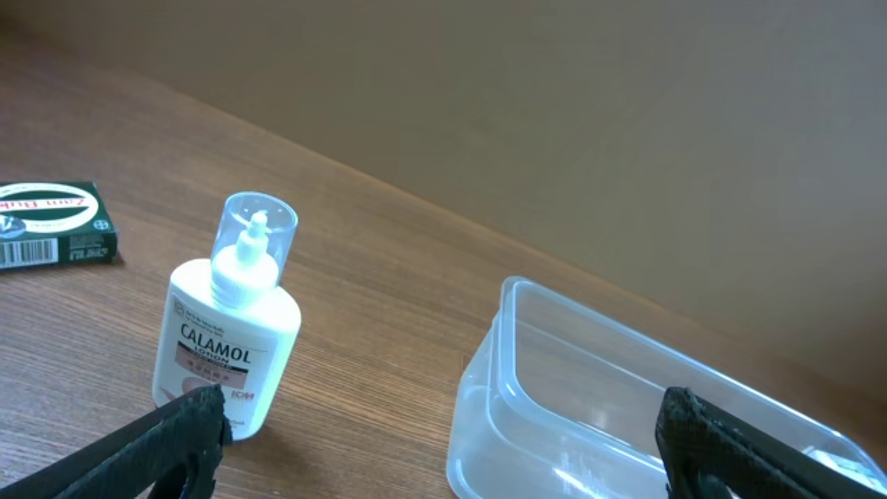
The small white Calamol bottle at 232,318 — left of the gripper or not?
Yep.
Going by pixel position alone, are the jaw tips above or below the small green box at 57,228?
Below.
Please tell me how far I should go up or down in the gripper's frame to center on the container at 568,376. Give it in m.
0.181 metres down.
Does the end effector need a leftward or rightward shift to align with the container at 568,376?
Right.
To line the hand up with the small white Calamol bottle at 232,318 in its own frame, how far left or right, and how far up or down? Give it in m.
0.092 metres left, 0.040 metres down.
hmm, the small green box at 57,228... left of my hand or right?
Left.
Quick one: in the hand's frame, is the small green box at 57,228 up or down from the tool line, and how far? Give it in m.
0.037 metres down.
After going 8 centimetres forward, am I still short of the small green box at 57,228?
Yep.
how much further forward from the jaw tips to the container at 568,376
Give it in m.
0.213 metres.
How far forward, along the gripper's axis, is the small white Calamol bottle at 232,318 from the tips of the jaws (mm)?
90 millimetres.
